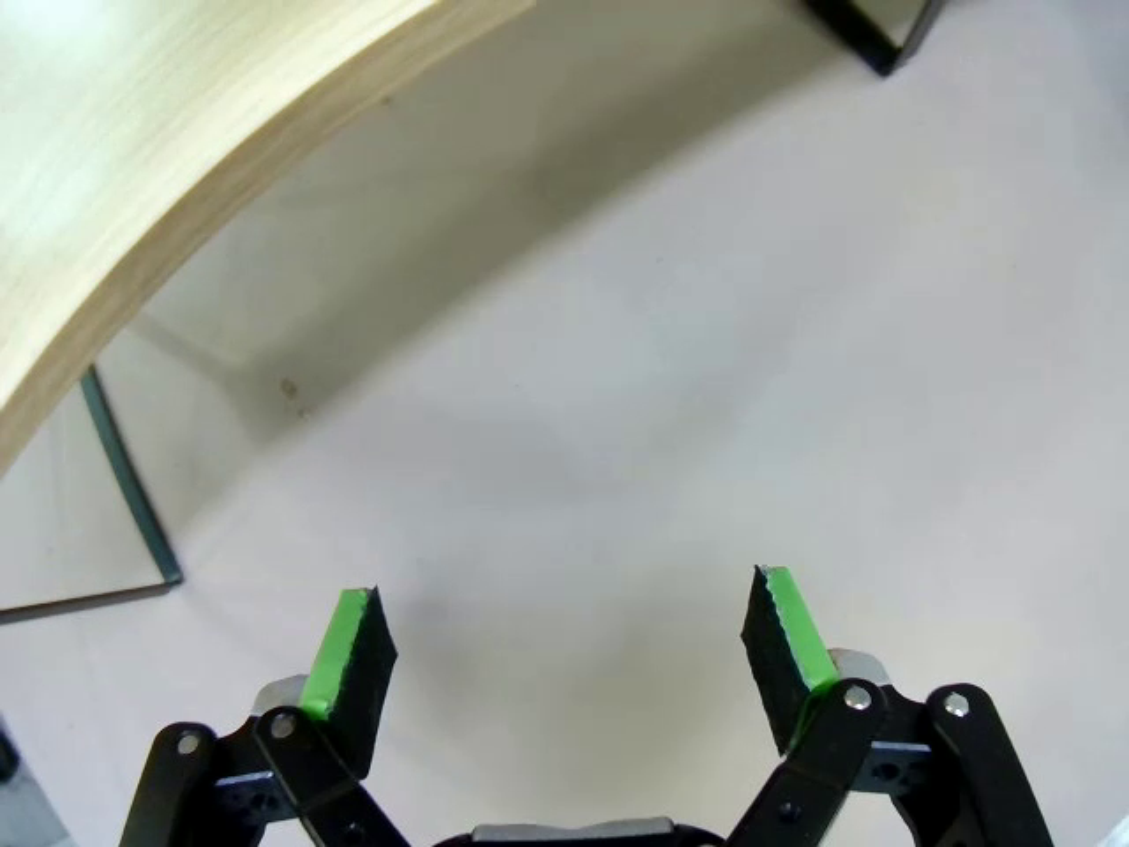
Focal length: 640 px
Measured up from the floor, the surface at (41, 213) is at 15.9 centimeters.
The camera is 24.0 centimeters above the floor.
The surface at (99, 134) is 15.9 centimeters above the floor.
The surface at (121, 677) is 0.0 centimeters above the floor.
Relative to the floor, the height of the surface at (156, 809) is 17.6 centimeters.
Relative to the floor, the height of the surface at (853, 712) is 14.5 centimeters.
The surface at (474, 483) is 0.0 centimeters above the floor.
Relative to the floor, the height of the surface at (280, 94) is 15.9 centimeters.
